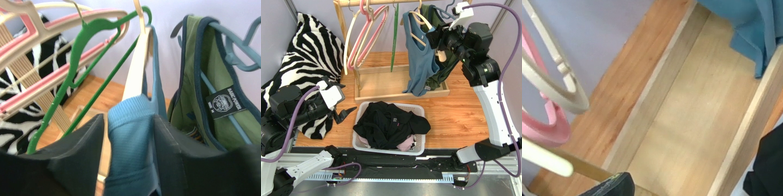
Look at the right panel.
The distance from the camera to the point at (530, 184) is 85.6 centimetres.
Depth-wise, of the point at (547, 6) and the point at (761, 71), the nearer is the point at (761, 71).
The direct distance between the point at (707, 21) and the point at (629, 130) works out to 27.9 centimetres.
